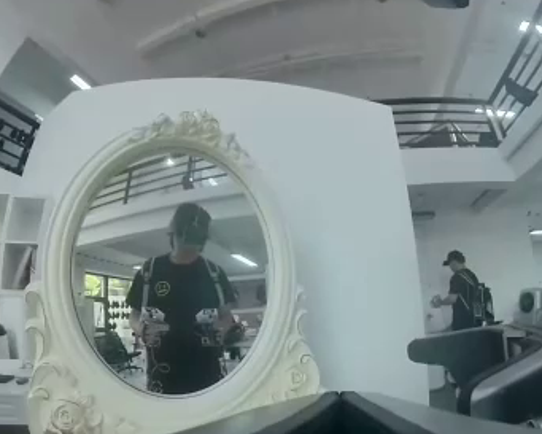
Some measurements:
| depth at pixel (x=304, y=253) | 96.6 cm. |
| depth at pixel (x=350, y=110) | 125.9 cm. |
| depth at pixel (x=385, y=145) | 113.2 cm. |
| depth at pixel (x=425, y=93) | 385.3 cm. |
| depth at pixel (x=393, y=258) | 91.6 cm. |
| depth at pixel (x=172, y=380) | 49.1 cm. |
